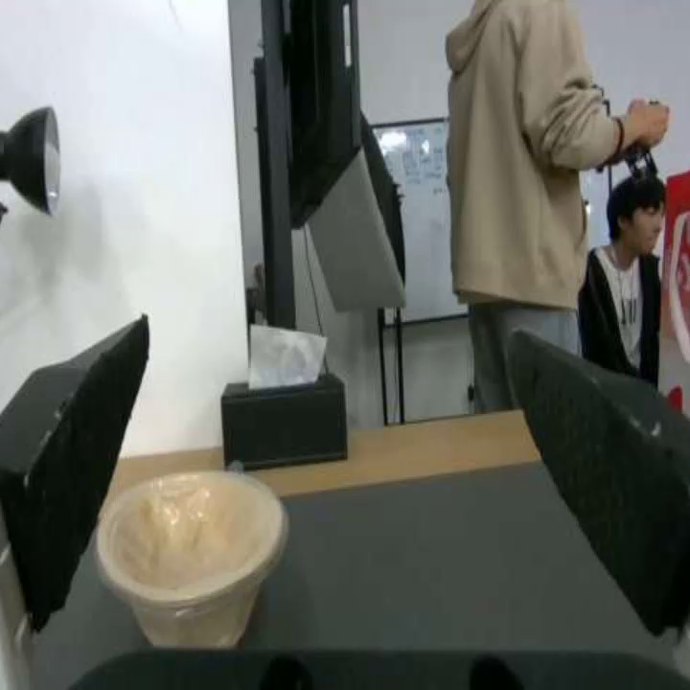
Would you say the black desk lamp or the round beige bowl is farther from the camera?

The black desk lamp

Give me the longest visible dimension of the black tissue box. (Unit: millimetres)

195 mm

